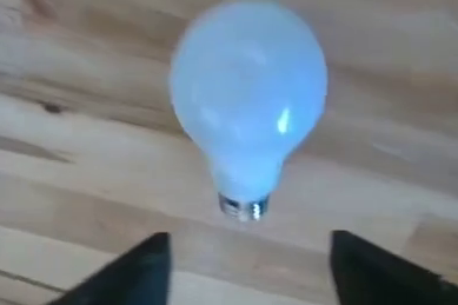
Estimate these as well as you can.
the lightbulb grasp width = 57 millimetres
